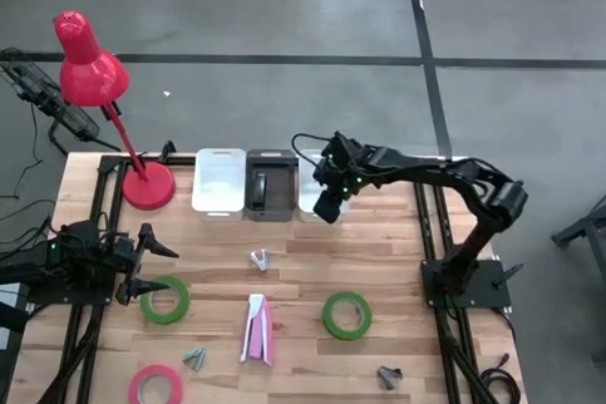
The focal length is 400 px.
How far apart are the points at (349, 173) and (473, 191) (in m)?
0.289
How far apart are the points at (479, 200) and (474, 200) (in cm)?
1.0
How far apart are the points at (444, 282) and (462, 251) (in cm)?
12.5
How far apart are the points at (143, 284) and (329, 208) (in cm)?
46.0
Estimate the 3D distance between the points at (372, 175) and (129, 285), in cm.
55.7
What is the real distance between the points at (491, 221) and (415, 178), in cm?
15.6
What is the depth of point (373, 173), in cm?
83.5
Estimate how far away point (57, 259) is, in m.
0.837
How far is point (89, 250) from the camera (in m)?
0.808
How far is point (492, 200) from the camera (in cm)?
70.0
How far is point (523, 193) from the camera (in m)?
0.695
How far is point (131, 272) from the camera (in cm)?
86.5
